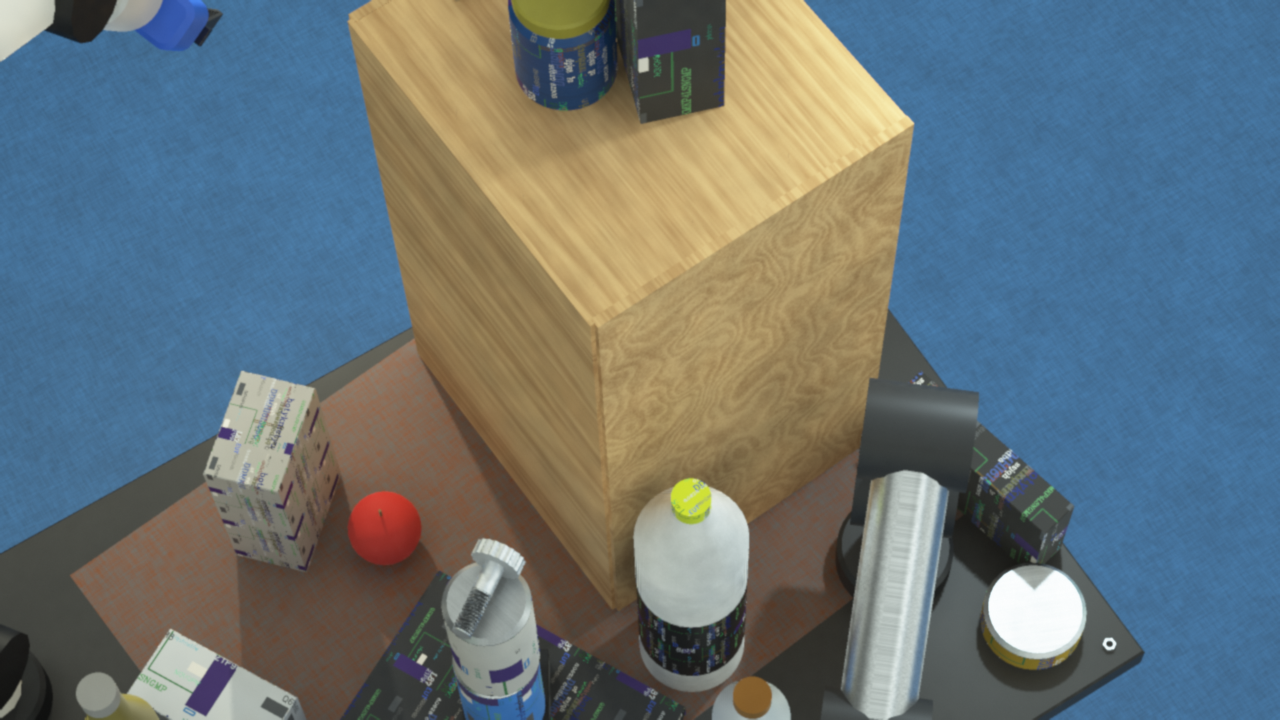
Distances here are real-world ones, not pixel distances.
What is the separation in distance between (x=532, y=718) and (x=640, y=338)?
42.7 centimetres

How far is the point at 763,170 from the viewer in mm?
1834

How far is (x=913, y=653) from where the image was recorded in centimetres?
197.2

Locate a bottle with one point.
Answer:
(691, 585)

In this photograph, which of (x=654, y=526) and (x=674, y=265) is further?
(x=654, y=526)

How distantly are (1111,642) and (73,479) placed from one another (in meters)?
1.379

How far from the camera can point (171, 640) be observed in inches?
85.95

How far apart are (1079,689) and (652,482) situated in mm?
426

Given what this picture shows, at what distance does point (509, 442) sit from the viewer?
2242 mm

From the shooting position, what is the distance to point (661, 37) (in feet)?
5.770

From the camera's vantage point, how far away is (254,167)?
330.4cm

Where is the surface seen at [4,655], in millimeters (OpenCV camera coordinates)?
(-500, 232, 2109)

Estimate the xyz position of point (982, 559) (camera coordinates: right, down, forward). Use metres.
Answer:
(0.291, 0.169, 2.279)

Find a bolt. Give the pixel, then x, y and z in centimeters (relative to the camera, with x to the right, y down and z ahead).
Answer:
(486,581), at (-11.1, 16.0, 193.4)

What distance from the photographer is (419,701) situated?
2.212 m

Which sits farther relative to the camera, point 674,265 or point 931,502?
point 931,502

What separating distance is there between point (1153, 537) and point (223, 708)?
51.15 inches

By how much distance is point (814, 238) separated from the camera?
189.6 centimetres

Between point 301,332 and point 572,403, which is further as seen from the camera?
point 301,332
